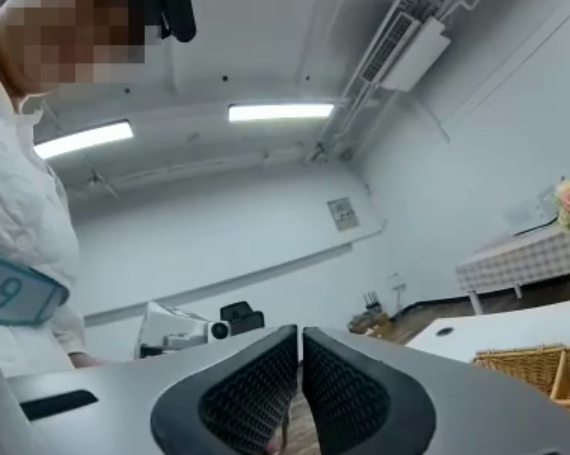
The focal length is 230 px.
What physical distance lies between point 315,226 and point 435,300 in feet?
7.107

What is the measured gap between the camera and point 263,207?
3293 mm

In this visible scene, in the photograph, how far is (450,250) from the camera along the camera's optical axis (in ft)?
8.476

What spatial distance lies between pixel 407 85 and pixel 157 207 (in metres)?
3.619

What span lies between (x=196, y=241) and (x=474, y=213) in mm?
3470

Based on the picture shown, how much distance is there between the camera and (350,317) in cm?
314.2

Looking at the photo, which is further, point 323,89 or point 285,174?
point 285,174

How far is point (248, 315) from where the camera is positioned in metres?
2.063

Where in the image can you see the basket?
(558, 375)

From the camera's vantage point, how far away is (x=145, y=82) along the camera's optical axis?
6.032 feet

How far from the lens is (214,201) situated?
10.317 ft

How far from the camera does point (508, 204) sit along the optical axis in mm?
1754

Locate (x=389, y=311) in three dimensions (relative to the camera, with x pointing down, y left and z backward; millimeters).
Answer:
(1341, -1637, -3287)

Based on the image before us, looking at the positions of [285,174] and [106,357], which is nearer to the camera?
[106,357]

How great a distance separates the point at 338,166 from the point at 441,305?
2815 millimetres

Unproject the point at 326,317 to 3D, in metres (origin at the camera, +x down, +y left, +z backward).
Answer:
(1.271, -0.574, -3.075)

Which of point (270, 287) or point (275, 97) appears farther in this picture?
point (270, 287)

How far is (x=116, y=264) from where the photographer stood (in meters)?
2.569
